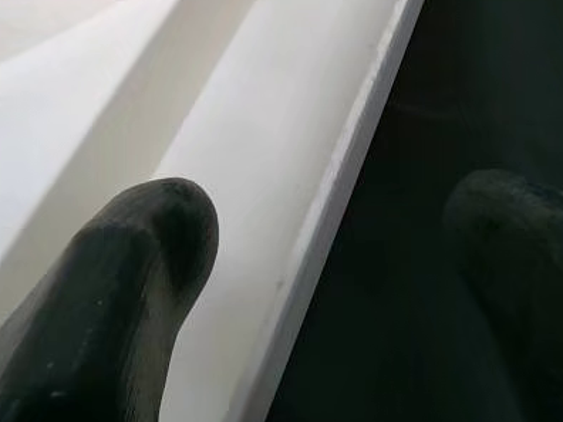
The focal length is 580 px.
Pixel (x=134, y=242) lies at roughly 7.1 centimeters from the camera.
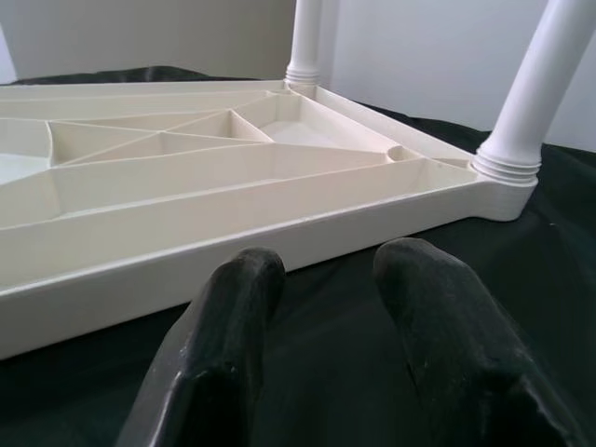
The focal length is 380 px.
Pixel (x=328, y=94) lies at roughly 45.6 centimeters from the camera.
